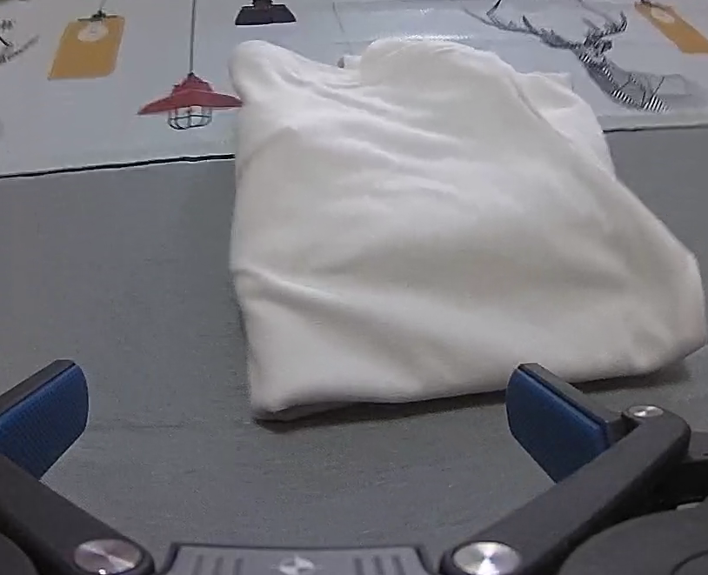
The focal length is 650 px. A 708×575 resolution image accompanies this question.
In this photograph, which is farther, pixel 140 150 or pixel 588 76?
pixel 588 76

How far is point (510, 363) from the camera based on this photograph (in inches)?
12.17

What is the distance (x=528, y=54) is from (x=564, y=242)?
0.299 metres

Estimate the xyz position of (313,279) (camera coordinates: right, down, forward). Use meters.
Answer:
(-0.019, -0.004, 0.313)

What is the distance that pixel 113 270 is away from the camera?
35.7cm

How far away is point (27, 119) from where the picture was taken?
1.485 feet

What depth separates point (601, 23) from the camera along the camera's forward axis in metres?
0.609

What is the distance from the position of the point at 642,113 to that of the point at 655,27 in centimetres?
20.4

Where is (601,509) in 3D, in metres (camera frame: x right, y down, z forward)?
(0.031, 0.029, 0.075)

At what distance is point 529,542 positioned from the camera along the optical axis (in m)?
0.068

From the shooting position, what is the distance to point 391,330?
1.023 ft

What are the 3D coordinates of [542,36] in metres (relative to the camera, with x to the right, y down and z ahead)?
(0.186, -0.237, 0.575)

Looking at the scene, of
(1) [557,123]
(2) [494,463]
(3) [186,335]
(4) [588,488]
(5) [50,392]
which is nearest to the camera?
(4) [588,488]

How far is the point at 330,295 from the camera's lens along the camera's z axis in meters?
0.309

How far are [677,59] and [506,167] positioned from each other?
14.32 inches

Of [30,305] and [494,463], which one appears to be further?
[30,305]

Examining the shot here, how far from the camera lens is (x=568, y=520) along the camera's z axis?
0.073m

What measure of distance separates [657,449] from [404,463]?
0.212m

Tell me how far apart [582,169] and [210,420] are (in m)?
0.239

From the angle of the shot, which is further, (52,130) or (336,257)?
(52,130)

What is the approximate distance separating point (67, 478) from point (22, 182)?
22.9 centimetres

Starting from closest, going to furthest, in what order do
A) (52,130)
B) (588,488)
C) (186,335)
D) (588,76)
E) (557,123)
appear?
1. (588,488)
2. (186,335)
3. (557,123)
4. (52,130)
5. (588,76)

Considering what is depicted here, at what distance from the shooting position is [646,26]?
616mm
